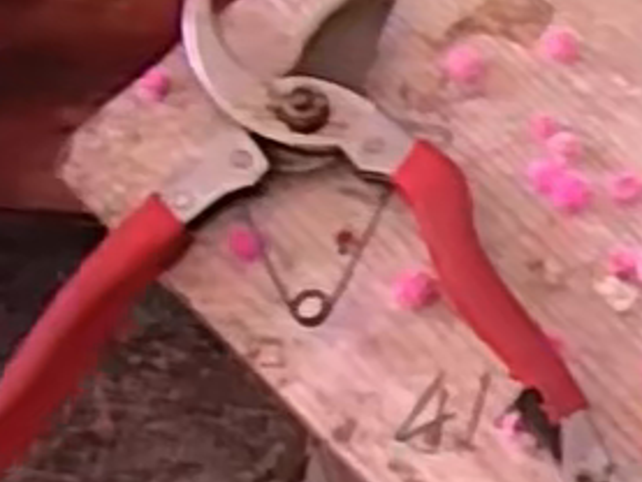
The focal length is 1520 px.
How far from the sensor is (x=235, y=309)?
0.451 m

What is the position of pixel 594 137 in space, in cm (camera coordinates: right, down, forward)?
(8.3, -3.1, 45.7)

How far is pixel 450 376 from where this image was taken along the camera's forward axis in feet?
1.435

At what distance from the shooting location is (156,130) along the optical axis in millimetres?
480

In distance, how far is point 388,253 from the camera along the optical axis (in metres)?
0.454

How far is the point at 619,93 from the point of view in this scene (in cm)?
46.3

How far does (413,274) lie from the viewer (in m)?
0.447

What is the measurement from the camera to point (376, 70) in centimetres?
47.7

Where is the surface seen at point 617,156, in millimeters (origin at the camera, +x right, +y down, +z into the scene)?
(90, -26, 454)

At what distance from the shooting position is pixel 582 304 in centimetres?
43.8

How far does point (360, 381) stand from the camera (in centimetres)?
44.2

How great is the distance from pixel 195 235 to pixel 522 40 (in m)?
0.118

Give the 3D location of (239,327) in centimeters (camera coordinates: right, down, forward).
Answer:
(-2.3, 2.5, 44.9)

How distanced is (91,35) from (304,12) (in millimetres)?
547
